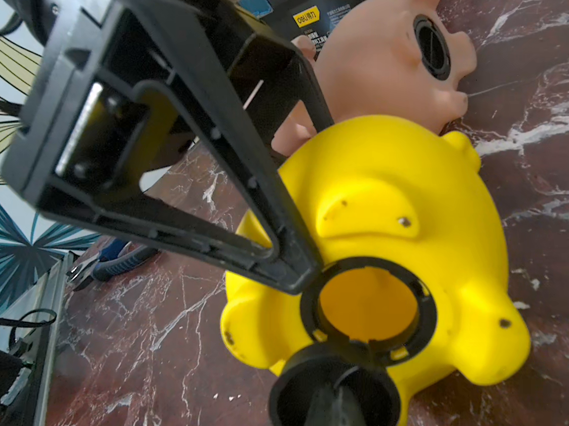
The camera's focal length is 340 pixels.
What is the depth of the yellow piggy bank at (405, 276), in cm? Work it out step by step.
Physical size ≈ 7.2 cm
Edge pixels: (305, 222), (530, 344)
Apparent size = sqrt((530 - 305)^2 + (344 - 222)^2) = 256 px
Depth = focal length * physical size / apparent size = 340 * 7.2 / 256 = 9.6 cm
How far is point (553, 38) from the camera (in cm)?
27.1
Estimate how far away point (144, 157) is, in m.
0.101
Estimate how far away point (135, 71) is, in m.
0.083
